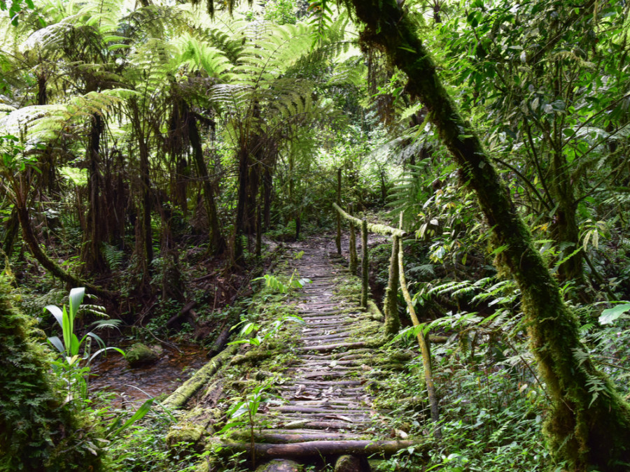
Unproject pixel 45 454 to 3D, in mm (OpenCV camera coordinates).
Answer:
(-1121, 912, 1583)

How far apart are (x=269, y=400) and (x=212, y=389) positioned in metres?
0.85

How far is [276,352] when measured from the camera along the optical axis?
4.23m

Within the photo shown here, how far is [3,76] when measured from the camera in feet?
20.1

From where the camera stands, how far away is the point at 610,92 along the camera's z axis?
2.27 m

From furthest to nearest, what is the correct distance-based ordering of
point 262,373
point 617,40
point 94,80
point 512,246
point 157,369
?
point 94,80 > point 157,369 > point 262,373 > point 617,40 > point 512,246

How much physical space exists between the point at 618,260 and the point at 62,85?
9999 millimetres

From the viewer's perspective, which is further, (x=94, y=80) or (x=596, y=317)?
(x=94, y=80)

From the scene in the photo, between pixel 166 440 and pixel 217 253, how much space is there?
570cm

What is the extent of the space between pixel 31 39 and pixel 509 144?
692cm

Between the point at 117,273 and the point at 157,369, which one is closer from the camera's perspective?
the point at 157,369

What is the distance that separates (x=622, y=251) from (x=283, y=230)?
8.08m

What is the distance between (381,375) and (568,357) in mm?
2051

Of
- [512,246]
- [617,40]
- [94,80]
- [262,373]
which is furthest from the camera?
[94,80]

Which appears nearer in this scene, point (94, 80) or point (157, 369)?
point (157, 369)

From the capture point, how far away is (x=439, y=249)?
2.95 metres

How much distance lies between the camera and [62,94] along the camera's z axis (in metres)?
7.21

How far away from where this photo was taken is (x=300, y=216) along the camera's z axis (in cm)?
1169

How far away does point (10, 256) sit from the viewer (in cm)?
663

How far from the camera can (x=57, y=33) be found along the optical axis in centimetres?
611

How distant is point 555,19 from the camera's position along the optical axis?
237cm

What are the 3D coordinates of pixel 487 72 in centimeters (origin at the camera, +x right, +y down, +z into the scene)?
(98, -93, 216)

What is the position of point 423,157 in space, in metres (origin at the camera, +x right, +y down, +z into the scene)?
(2.38, -1.71, 8.30)
